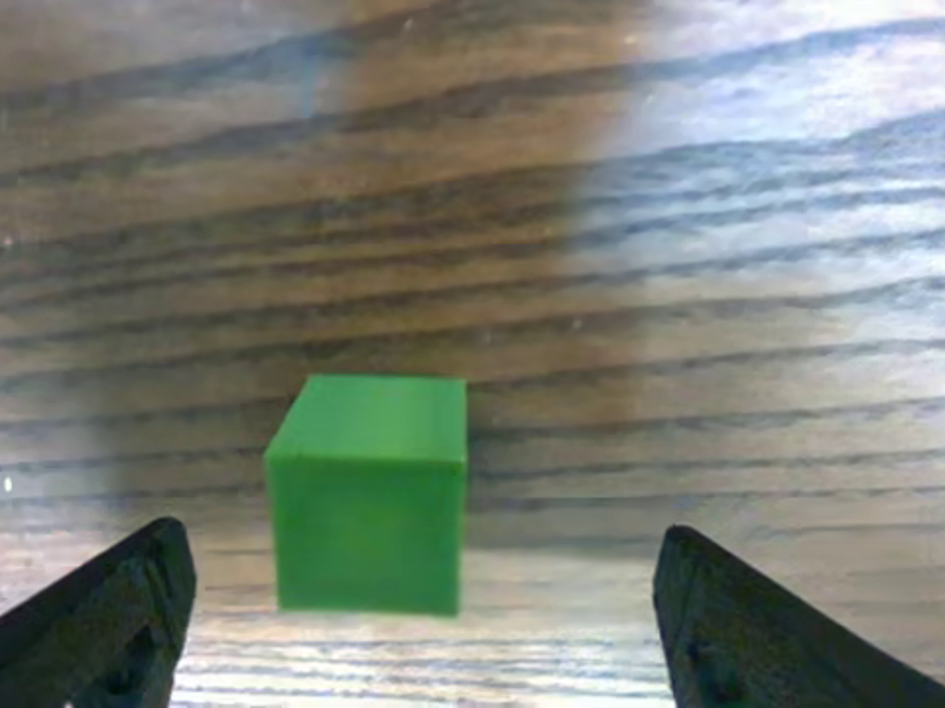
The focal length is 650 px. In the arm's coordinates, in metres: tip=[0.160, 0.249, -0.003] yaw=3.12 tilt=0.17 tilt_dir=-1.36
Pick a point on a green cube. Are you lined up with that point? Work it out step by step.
Green cube: pixel (367, 490)
Where the gripper would land: (422, 558)
Gap right in the picture ~ -0.007 m
Gap up in the picture ~ 0.018 m
Picture right, in the arm's axes = (cos(yaw), sin(yaw)) = (cos(3.12), sin(3.12)) = (-1.000, 0.022)
Picture up, in the arm's axes = (-sin(yaw), cos(yaw)) = (-0.022, -1.000)
Move = gap right * picture right + gap up * picture up = -0.007 * (-1.000, 0.022) + 0.018 * (-0.022, -1.000) = (0.007, -0.018) m
Goal = tip + move = (0.160, 0.249) + (0.007, -0.018) = (0.167, 0.231) m
Length of the move = sqrt(0.007**2 + (-0.018)**2) = 0.019 m
Lined up (within 0.02 m)? 0.019 < 0.02, so yes
